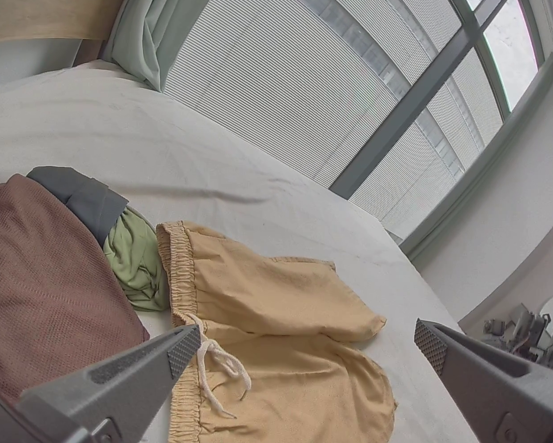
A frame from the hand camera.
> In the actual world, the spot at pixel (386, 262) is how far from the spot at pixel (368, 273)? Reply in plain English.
Estimated: 0.29 metres.
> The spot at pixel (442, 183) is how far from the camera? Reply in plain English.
Depth: 1.66 metres.
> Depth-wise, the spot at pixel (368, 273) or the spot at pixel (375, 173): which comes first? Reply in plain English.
The closer one is the spot at pixel (368, 273).
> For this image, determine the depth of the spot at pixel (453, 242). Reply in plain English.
Roughly 1.66 metres.
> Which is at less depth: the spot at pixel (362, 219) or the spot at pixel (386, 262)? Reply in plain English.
The spot at pixel (386, 262) is the nearer one.
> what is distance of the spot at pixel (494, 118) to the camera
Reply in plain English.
Looks like 1.34 metres.
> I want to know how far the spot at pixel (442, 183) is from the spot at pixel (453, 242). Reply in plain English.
Straight line: 0.54 metres.
